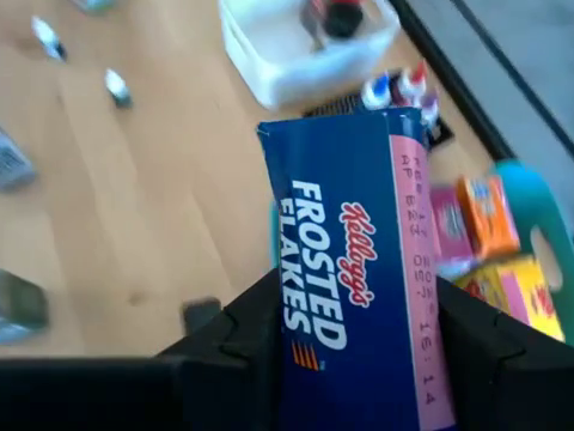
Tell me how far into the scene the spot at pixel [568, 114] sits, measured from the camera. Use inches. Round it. 66 inches
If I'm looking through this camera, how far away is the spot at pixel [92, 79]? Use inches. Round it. 19 inches
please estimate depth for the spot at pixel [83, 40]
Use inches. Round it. 19 inches
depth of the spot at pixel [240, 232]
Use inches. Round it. 17 inches
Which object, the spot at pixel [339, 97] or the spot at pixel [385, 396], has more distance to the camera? the spot at pixel [339, 97]
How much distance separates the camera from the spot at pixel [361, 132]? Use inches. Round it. 3 inches
